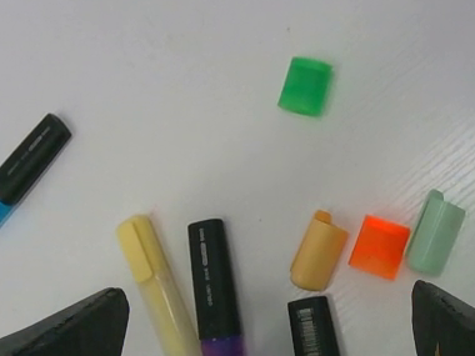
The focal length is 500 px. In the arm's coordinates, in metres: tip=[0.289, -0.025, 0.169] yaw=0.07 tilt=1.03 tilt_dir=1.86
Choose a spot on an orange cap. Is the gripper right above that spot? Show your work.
Orange cap: pixel (380, 242)
Going straight down, the gripper lands at: (364, 294)
Error right in the image ≈ 0.012 m
Error up in the image ≈ 0.028 m
Image right, in the arm's axes = (cos(yaw), sin(yaw)) = (cos(0.07), sin(0.07)) = (0.998, 0.070)
Image up, in the arm's axes = (-sin(yaw), cos(yaw)) = (-0.070, 0.998)
Move = error right * image right + error up * image up = 0.012 * (0.998, 0.070) + 0.028 * (-0.070, 0.998) = (0.010, 0.029) m
Target = tip + move = (0.289, -0.025) + (0.010, 0.029) = (0.299, 0.004) m
Distance to move = sqrt(0.010^2 + 0.029^2) = 0.031 m
Lined up (within 0.02 m)? 0.031 >= 0.02, so no
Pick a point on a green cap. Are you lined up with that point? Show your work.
Green cap: pixel (303, 96)
Going straight down, the gripper lands at: (364, 294)
Error right in the image ≈ -0.029 m
Error up in the image ≈ 0.116 m
Image right, in the arm's axes = (cos(yaw), sin(yaw)) = (cos(0.07), sin(0.07)) = (0.998, 0.070)
Image up, in the arm's axes = (-sin(yaw), cos(yaw)) = (-0.070, 0.998)
Move = error right * image right + error up * image up = -0.029 * (0.998, 0.070) + 0.116 * (-0.070, 0.998) = (-0.037, 0.114) m
Target = tip + move = (0.289, -0.025) + (-0.037, 0.114) = (0.252, 0.089) m
Distance to move = sqrt((-0.037)^2 + 0.114^2) = 0.120 m
Lined up (within 0.02 m)? 0.120 >= 0.02, so no
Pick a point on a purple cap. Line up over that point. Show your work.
Purple cap: pixel (223, 355)
Going straight down, the gripper lands at: (364, 294)
Error right in the image ≈ -0.083 m
Error up in the image ≈ -0.035 m
Image right, in the arm's axes = (cos(yaw), sin(yaw)) = (cos(0.07), sin(0.07)) = (0.998, 0.070)
Image up, in the arm's axes = (-sin(yaw), cos(yaw)) = (-0.070, 0.998)
Move = error right * image right + error up * image up = -0.083 * (0.998, 0.070) + (-0.035) * (-0.070, 0.998) = (-0.080, -0.041) m
Target = tip + move = (0.289, -0.025) + (-0.080, -0.041) = (0.209, -0.066) m
Distance to move = sqrt((-0.080)^2 + (-0.041)^2) = 0.090 m
Lined up already (within 0.02 m)? 0.090 >= 0.02, so no
